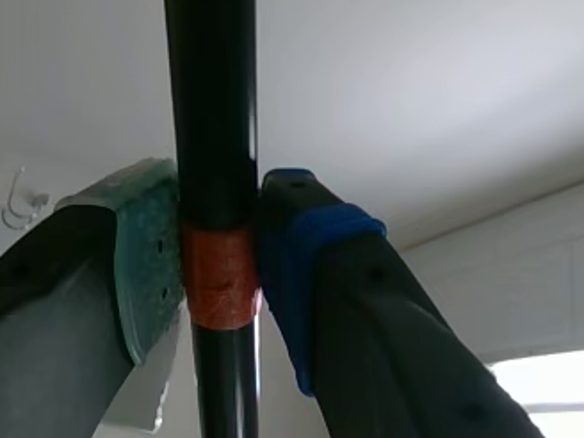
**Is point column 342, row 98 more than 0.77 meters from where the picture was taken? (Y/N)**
Y

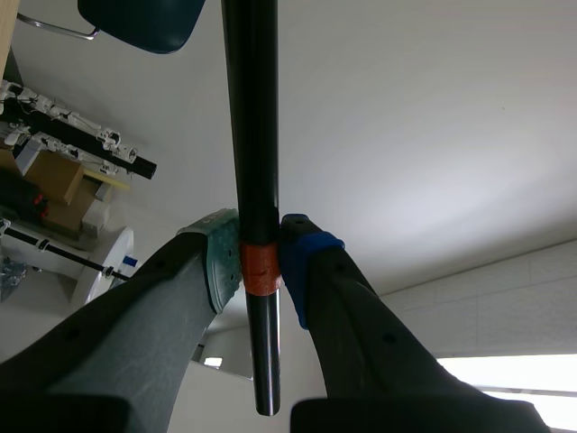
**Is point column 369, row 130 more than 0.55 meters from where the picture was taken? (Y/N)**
Y

